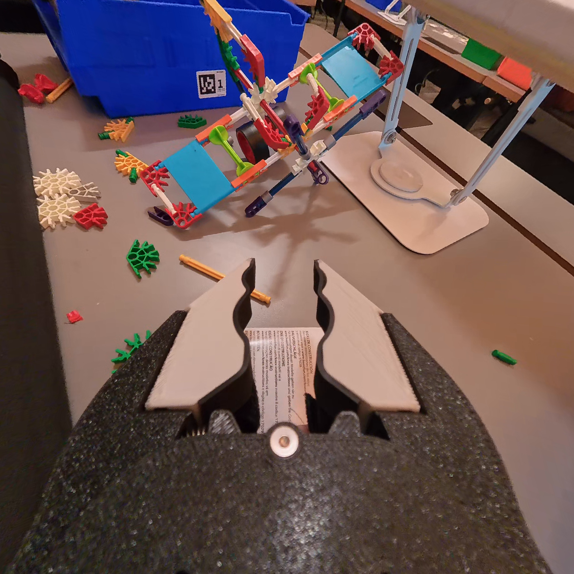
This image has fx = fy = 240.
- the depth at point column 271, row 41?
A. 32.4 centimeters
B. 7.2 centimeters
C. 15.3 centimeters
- A.
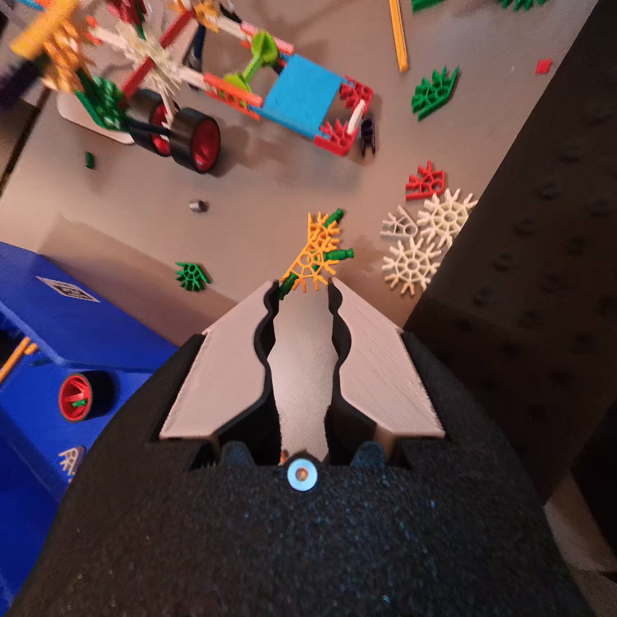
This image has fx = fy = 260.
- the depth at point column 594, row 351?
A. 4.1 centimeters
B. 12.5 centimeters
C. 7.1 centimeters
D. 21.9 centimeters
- B.
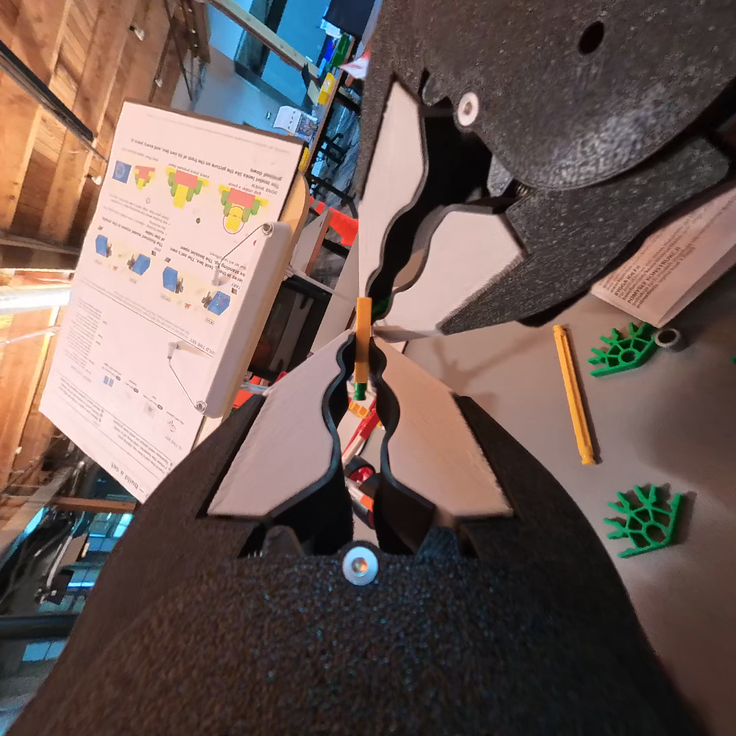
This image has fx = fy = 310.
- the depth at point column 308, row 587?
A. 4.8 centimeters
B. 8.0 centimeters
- A.
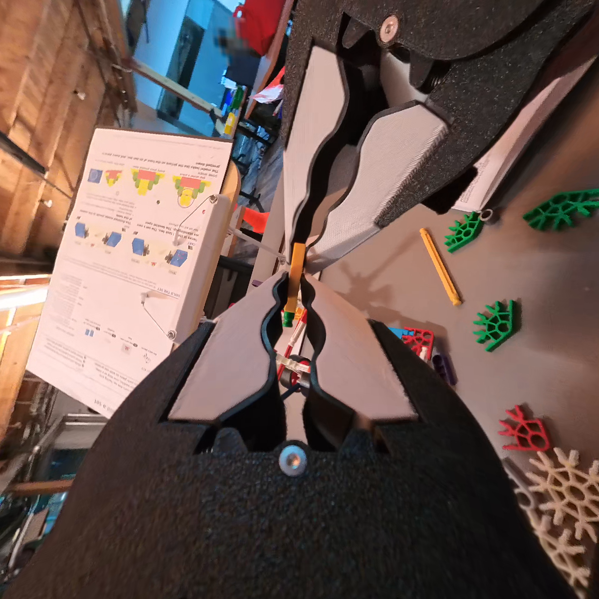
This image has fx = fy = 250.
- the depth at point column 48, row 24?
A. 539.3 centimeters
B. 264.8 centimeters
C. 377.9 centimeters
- C.
